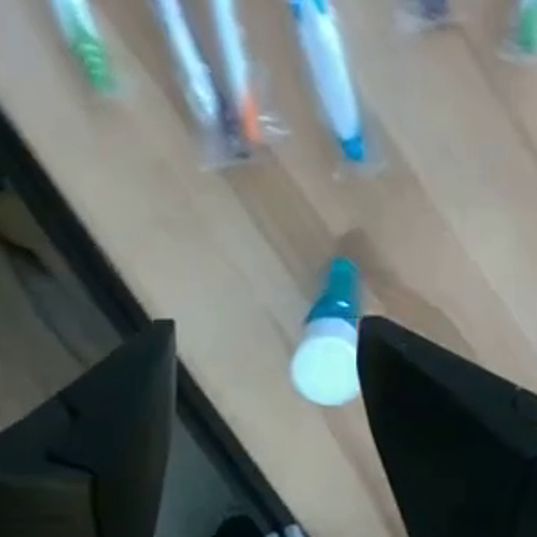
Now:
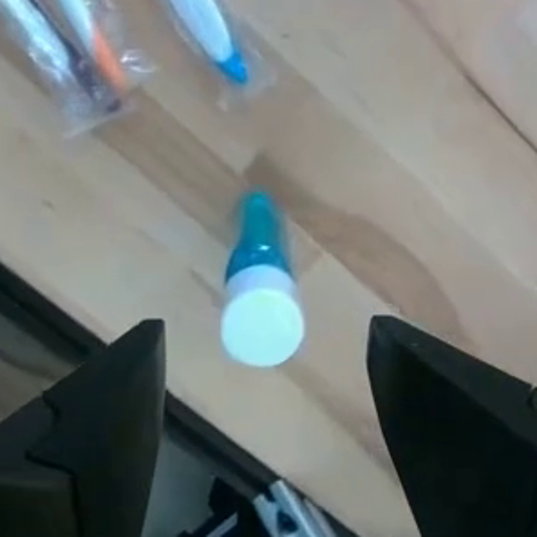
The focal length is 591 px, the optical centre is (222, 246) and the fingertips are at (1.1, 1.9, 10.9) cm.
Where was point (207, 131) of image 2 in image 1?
[317, 195]
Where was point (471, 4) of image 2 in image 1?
out of view
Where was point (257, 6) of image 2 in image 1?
[390, 104]
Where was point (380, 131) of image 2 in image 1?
[469, 234]
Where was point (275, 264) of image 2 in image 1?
[349, 321]
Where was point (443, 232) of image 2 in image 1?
[506, 337]
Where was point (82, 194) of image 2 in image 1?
[197, 221]
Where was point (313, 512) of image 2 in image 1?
out of view
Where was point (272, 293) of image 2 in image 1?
[344, 344]
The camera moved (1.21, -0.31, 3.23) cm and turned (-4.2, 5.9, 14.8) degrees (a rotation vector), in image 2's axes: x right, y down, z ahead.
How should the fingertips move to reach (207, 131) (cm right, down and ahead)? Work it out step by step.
Match in image 1: (317, 195)
Lens distortion: small
Corrected for the turn = (317, 195) rotated by (4.2, -5.9, -14.8) degrees = (235, 137)
Shift in x = 235 - 207 = 28 px
Pixels from centre = 235 - 222 = 13 px
Depth = (focal length × move right - pixels from centre × move ahead) / shift = (591 × 1.21 - 13 × 3.23) / 28 = (715.11 - 41.99) / 28 = 673.12 / 28 = 24.0 cm
Right of the camera = (x - centre x) × depth / focal length = (207 - 222) × 24.0 / 591 = -0.6 cm
Down from the camera = (y - centre y) × depth / focal length = (131 - 246) × 24.0 / 591 = -4.7 cm
Offset = (right, down, depth) - fingertips = (-0.6, -4.7, 24.0) - (1.1, 1.9, 10.9) = (-1.7, -6.6, 13.1) cm
Between the fingers? no
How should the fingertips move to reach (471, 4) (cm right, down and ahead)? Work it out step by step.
Match in image 1: out of view, so can't triangulate
Depth ≈ 22.0 cm
Right of the camera = (x - centre x) × depth / focal length = (471 - 222) × 22.0 / 591 = 9.3 cm
Down from the camera = (y - centre y) × depth / focal length = (4 - 246) × 22.0 / 591 = -9.0 cm
Offset = (right, down, depth) - fingertips = (9.3, -9.0, 22.0) - (1.1, 1.9, 10.9) = (8.2, -10.9, 11.1) cm
Between the fingers? no
